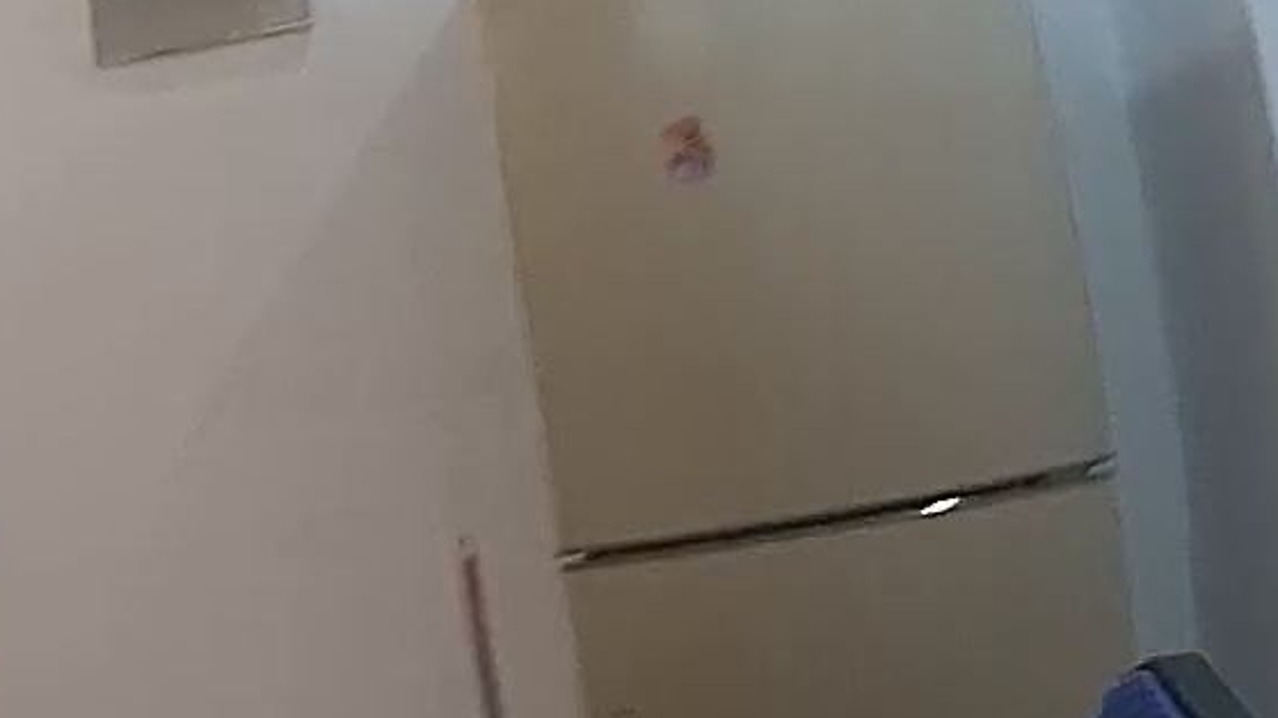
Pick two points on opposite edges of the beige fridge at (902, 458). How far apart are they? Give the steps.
Real span ~ 50.9 cm
Opposite edges: (559, 512), (1106, 427)
Span in the image = sqrt((1106 - 559)**2 + (512 - 427)**2) = 554 px
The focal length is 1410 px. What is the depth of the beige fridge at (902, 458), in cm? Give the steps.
Depth = focal length * real span / span in the image = 1410 * 50.9 / 554 = 129.5 cm
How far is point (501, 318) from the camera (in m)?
1.770
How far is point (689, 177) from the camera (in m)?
1.271
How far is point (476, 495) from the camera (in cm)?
174.7
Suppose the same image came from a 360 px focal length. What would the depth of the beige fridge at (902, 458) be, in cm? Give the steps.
Depth = focal length * real span / span in the image = 360 * 50.9 / 554 = 33.1 cm
